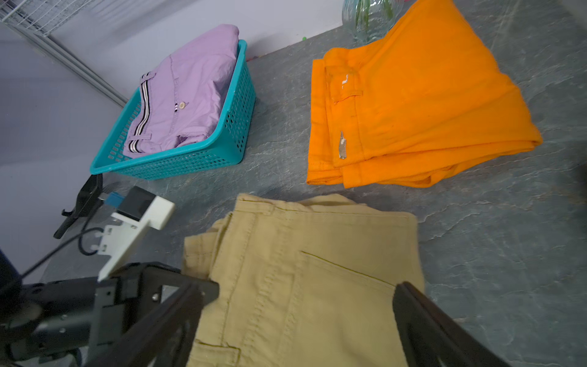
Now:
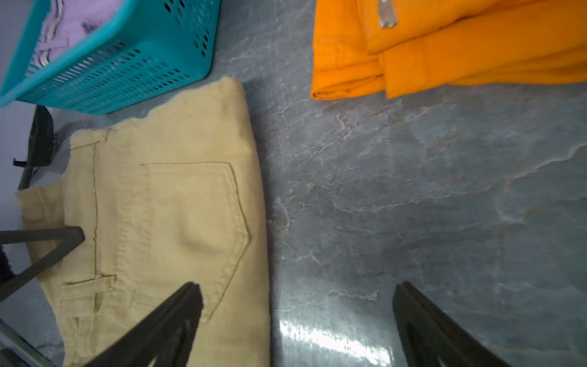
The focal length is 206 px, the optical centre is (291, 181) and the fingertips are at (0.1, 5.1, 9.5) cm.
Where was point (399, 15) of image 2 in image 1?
[346, 154]
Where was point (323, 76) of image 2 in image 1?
[313, 174]
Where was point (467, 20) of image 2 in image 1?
[375, 158]
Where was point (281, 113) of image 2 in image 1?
[288, 190]
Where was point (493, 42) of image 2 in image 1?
[386, 169]
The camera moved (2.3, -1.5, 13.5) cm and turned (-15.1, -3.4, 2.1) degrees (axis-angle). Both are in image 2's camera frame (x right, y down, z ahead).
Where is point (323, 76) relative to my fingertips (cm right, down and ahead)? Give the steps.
Same point in image 1: (313, 174)
Lens distortion: small, but non-square pixels can throw off triangulation
Depth: about 17.0 cm
Right of the camera: about 2.6 cm
Down from the camera: about -8.0 cm
Offset = (right, down, depth) - fingertips = (2.6, -8.0, 17.0) - (0.1, 5.1, 9.5) = (2.5, -13.1, 7.5) cm
Between the fingers? no
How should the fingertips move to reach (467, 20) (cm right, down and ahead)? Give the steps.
Same point in image 1: (375, 158)
Lens distortion: small, but non-square pixels can throw off triangulation
Depth: about 12.8 cm
Right of the camera: about 11.0 cm
Down from the camera: about -9.3 cm
Offset = (right, down, depth) - fingertips = (11.0, -9.3, 12.8) - (0.1, 5.1, 9.5) = (10.9, -14.4, 3.3) cm
Between the fingers? no
